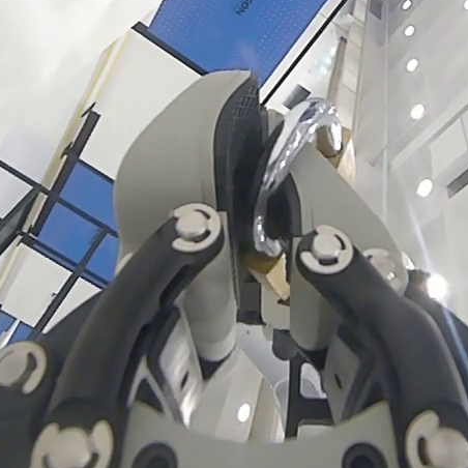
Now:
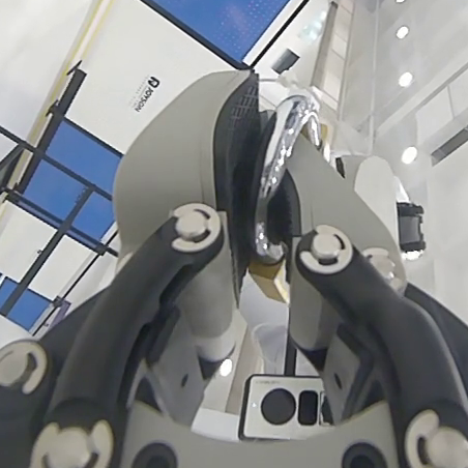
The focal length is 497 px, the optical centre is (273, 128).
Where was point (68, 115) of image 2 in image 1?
[83, 157]
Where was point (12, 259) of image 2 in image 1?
[27, 303]
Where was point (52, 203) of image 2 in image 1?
[66, 246]
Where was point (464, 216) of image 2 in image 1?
out of view
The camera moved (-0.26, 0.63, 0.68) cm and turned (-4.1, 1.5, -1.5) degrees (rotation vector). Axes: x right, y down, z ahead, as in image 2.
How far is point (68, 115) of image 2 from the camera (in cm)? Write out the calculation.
Same point in image 1: (83, 157)
Lens distortion: small
Corrected for the turn = (83, 157) rotated by (4.1, -1.5, 1.5) degrees = (68, 116)
Shift in y = 116 − 115 = 1 px, too small to triangulate
Depth by eye ≈ 478.9 cm
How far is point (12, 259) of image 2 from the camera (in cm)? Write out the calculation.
Same point in image 1: (27, 303)
Lens distortion: too large to triangulate
Depth by eye ≈ 473.1 cm
